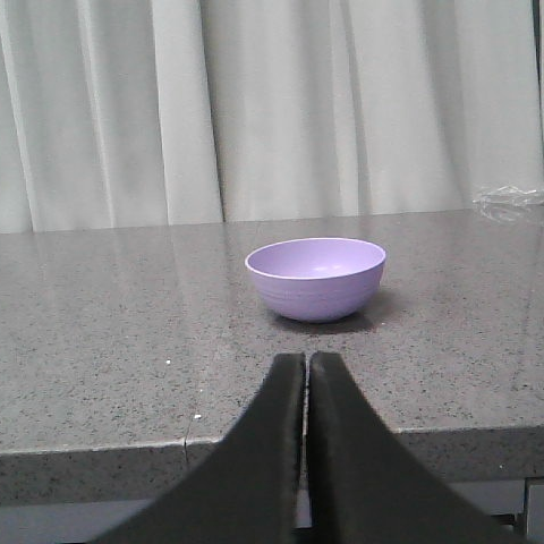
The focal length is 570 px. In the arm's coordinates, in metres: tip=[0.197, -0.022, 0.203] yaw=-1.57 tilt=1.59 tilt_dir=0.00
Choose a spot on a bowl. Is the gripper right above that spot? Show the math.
Bowl: pixel (315, 280)
Going straight down, the gripper lands: below the picture
Error right in the picture ≈ 0.000 m
Error up in the picture ≈ 0.333 m
Picture right, in the arm's axes = (cos(yaw), sin(yaw)) = (cos(-1.57), sin(-1.57)) = (0.001, -1.000)
Picture up, in the arm's axes = (-sin(yaw), cos(yaw)) = (1.000, 0.001)
Move = error right * picture right + error up * picture up = 0.000 * (0.001, -1.000) + 0.333 * (1.000, 0.001) = (0.333, 0.000) m
Target = tip + move = (0.197, -0.022) + (0.333, 0.000) = (0.530, -0.022) m
Distance to move = sqrt(0.333^2 + 0.000^2) = 0.333 m
Lined up (within 0.02 m)? 0.333 >= 0.02, so no
